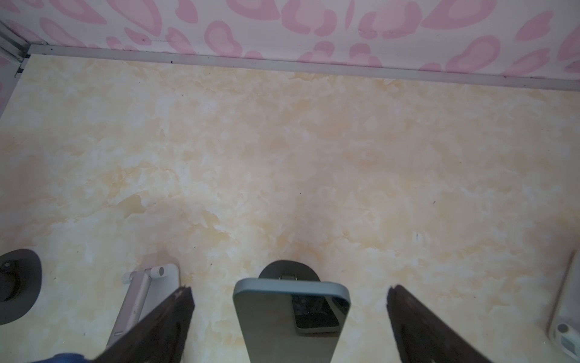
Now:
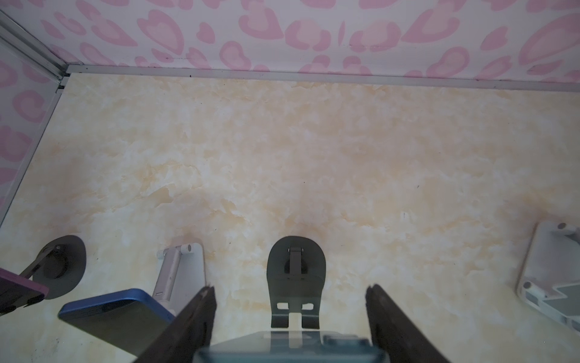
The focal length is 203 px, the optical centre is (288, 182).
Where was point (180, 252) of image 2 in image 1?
[150, 277]
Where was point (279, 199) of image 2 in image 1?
[270, 213]
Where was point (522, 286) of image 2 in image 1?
[556, 329]
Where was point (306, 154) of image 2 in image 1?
[303, 160]
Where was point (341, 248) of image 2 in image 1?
[342, 274]
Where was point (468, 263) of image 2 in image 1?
[491, 296]
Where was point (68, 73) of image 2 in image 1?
[28, 55]
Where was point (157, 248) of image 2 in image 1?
[126, 267]
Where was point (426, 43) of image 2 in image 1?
[451, 30]
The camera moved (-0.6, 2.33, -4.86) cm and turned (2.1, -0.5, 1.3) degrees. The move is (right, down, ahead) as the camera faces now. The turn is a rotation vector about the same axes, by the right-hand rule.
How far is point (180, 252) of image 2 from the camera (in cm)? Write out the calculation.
Same point in image 1: (150, 277)
Lens distortion: small, but non-square pixels can throw off triangulation
Depth by eye ≈ 27.9 cm
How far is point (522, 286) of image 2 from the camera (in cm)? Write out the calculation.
Same point in image 1: (556, 329)
Lens distortion: small, but non-square pixels can throw off triangulation
Depth by eye ≈ 25.3 cm
